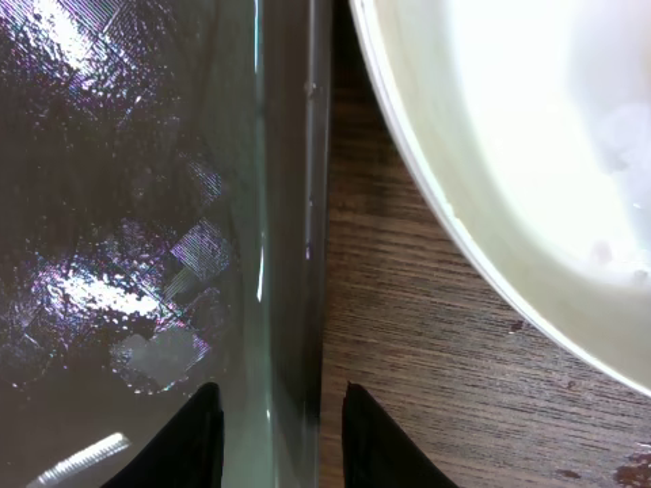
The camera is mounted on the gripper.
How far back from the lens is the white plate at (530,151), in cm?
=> I'd say 8.1cm.
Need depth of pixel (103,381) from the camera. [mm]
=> Roughly 116mm from the viewpoint.
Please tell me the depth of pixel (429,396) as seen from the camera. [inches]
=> Roughly 4.4in from the viewpoint.
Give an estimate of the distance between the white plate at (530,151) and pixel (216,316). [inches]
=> Approximately 3.0in.
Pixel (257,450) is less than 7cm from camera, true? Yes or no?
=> no
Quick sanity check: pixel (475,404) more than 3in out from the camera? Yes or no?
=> yes
